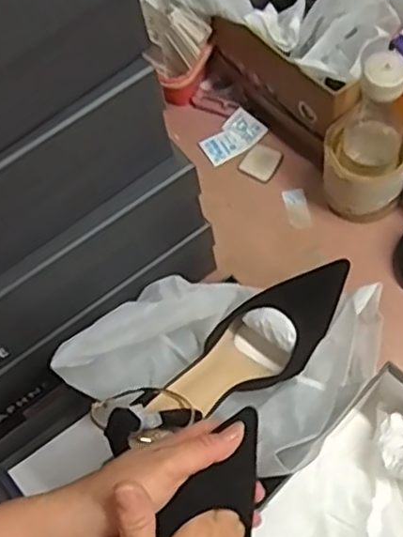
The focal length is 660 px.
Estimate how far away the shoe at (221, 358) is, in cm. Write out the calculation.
Edges: (91, 418), (338, 305)
True size across the line of sight ≈ 24.3 cm
Apparent size = √((338 − 91)² + (418 − 305)²) = 272 px
Distance from the camera = focal length × true size / apparent size = 660 × 24.3 / 272 = 59.0 cm
